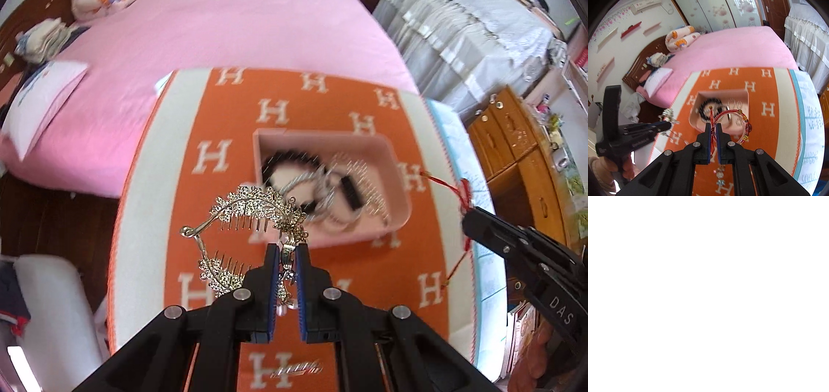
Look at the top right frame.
**Question:** Roughly how far is the point at (665, 106) from the point at (728, 131) in the actual scene?
**Answer:** Approx. 90.6 centimeters

**Question:** What's the depth of the point at (668, 147) in this frame?
**Answer:** Approx. 30.4 centimeters

**Question:** Could you work out the distance between the point at (694, 178) and the point at (640, 105)?
**Answer:** Approx. 132.6 centimeters

**Question:** what depth is the point at (665, 106) at
**Answer:** Approx. 95.3 centimeters

**Question:** What's the range from the camera to the point at (694, 178)?
**Answer:** Approx. 21.1 centimeters

**Question:** What's the straight distance from the point at (668, 147) over to the point at (700, 172)?
**Answer:** Approx. 16.3 centimeters

**Question:** Now determine: the point at (640, 105) or the point at (728, 131), which is farther from the camera?
**Answer:** The point at (640, 105)

